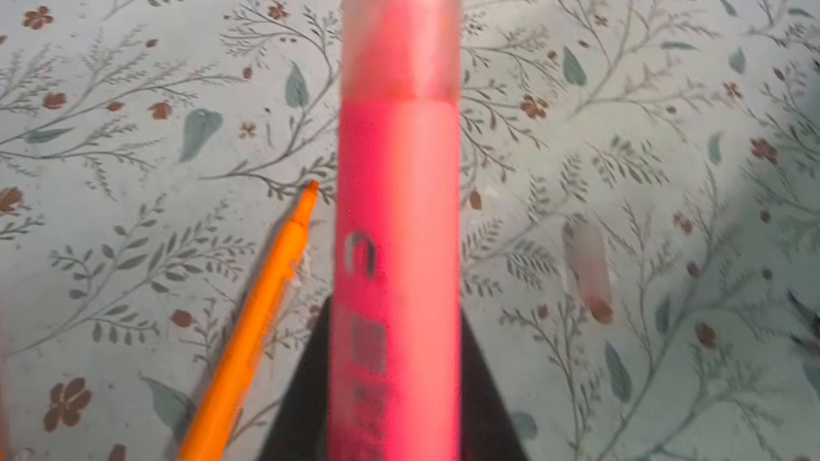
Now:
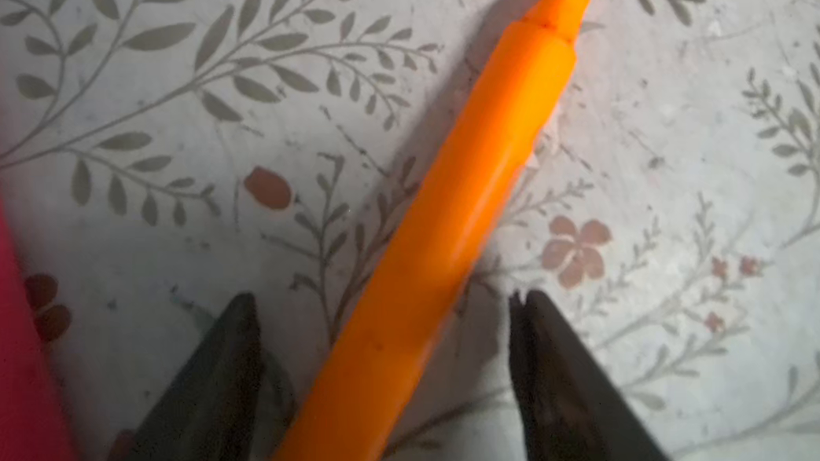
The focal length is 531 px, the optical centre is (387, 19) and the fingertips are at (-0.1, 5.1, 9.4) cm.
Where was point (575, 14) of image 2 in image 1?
[306, 214]
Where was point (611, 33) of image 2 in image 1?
[329, 223]
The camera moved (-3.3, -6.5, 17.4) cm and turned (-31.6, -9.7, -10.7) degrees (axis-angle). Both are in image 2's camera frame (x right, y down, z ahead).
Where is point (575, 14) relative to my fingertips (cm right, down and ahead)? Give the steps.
Same point in image 1: (306, 214)
Lens distortion: small
With the camera's turn undone = (306, 214) rotated by (31.6, 9.7, 10.7) degrees = (394, -97)
Shift in x = 394 - 575 = -181 px
Pixels from centre = 394 - 387 = 7 px
Depth = (focal length * move right - pixels from centre * move ahead) / shift = (531 * (-3.3) - 7 * 17.4) / (-181) = (-1752.3 - 121.8) / (-181) = -1874.1 / (-181) = 10.4 cm
Right of the camera = (x - centre x) * depth / focal length = (575 - 387) * 10.4 / 531 = 3.7 cm
Down from the camera = (y - centre y) * depth / focal length = (14 - 19) * 10.4 / 531 = -0.1 cm
Offset = (right, down, depth) - fingertips = (3.7, -0.1, 10.4) - (-0.1, 5.1, 9.4) = (3.8, -5.2, 1.0) cm
Is that point where the fingertips would close? no
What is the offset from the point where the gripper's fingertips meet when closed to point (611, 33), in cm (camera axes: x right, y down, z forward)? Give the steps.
Same point in image 1: (329, 223)
Lens distortion: small
With the camera's turn undone = (329, 223) rotated by (31.6, 9.7, 10.7) degrees = (414, -85)
Shift in x = 414 - 611 = -197 px
Pixels from centre = 414 - 387 = 27 px
Depth = (focal length * move right - pixels from centre * move ahead) / shift = (531 * (-3.3) - 27 * 17.4) / (-197) = (-1752.3 - 469.8) / (-197) = -2222.1 / (-197) = 11.3 cm
Right of the camera = (x - centre x) * depth / focal length = (611 - 387) * 11.3 / 531 = 4.8 cm
Down from the camera = (y - centre y) * depth / focal length = (33 - 19) * 11.3 / 531 = 0.3 cm
Offset = (right, down, depth) - fingertips = (4.8, 0.3, 11.3) - (-0.1, 5.1, 9.4) = (4.9, -4.8, 1.9) cm
Is that point where the fingertips would close? no
